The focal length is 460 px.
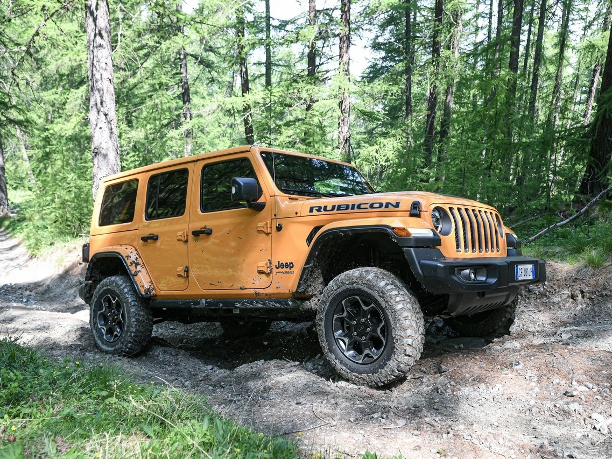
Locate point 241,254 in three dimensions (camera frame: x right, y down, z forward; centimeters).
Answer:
(-62, 24, 449)

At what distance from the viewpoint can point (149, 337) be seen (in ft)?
17.7

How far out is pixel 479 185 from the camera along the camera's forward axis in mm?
7525

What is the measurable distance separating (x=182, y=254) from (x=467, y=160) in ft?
16.1

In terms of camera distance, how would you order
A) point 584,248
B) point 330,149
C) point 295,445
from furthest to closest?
point 330,149 → point 584,248 → point 295,445

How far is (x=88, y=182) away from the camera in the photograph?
1418 centimetres

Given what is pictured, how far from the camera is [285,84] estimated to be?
11.6m

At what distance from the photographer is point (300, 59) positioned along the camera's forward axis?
12.7 m

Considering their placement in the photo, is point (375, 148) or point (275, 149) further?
point (375, 148)

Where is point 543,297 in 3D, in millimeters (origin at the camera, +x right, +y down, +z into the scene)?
(2845, 812, 5513)

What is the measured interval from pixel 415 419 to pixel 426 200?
1652 mm

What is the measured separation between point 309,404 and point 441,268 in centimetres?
147

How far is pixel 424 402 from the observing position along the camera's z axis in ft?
11.6

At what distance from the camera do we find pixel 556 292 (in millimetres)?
5461

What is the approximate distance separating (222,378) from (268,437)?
1.76m

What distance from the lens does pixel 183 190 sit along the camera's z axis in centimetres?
515

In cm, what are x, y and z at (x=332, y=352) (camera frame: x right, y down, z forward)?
(23, 104, 394)

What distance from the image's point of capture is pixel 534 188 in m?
7.92

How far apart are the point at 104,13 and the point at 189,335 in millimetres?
6354

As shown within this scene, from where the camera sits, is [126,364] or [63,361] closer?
[63,361]

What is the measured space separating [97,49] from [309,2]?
281 inches

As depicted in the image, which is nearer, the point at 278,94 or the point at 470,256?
the point at 470,256

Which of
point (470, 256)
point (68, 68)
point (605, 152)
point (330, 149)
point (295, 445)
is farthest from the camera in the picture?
point (68, 68)
